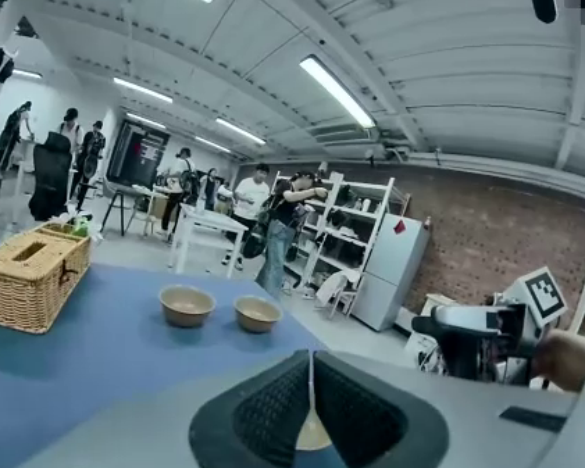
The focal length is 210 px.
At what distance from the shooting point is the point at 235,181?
5.560 metres

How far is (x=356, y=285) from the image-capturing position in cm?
262.9

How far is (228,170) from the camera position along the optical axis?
5.497m

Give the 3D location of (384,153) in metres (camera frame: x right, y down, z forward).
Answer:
(1.481, -1.339, 3.146)

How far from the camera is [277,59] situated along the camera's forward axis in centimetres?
225.6

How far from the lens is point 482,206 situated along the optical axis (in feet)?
6.929

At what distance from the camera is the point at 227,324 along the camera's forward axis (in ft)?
1.459

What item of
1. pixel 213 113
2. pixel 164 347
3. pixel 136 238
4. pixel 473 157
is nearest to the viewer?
pixel 164 347

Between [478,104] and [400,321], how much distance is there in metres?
2.876

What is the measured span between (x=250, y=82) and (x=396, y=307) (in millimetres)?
4023

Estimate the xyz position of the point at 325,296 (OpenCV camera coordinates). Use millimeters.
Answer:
(398, 755, 2432)

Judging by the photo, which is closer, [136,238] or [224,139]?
[136,238]

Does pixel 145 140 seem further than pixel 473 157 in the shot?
Yes

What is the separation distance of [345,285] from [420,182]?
6.458 ft

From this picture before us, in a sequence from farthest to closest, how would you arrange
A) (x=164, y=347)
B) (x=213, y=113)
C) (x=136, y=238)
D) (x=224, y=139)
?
(x=224, y=139), (x=213, y=113), (x=136, y=238), (x=164, y=347)

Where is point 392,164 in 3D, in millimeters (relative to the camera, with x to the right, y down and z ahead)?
(1663, -1189, 3226)

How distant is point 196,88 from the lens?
3.565 meters

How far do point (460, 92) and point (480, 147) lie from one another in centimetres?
106.8

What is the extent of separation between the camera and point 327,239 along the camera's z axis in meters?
3.538

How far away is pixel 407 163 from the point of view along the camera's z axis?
2.903 meters

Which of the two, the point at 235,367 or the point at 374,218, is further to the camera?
the point at 374,218

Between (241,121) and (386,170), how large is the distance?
3.591m

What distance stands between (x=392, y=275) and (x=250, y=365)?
2414 millimetres
